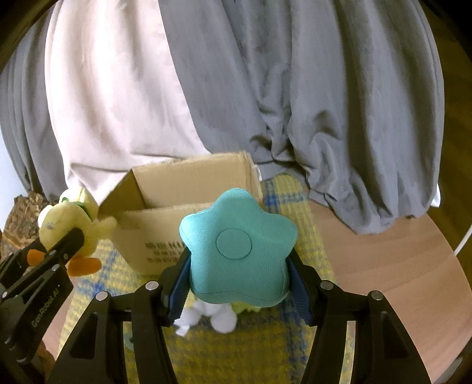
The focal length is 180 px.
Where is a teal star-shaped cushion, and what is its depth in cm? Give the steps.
Position in the image: (239, 245)
Endpoints: (185, 242), (290, 250)
Size in the image = √((290 − 185)² + (250 − 242)²) = 105 px
Real size ≈ 6.3 cm
Depth = focal length × real size / size in the image = 180 × 6.3 / 105 = 10.8 cm
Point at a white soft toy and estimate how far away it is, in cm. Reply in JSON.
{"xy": [212, 319], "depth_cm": 21.0}
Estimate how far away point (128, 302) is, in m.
0.06
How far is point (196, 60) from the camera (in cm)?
29.7
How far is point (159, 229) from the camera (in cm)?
21.4
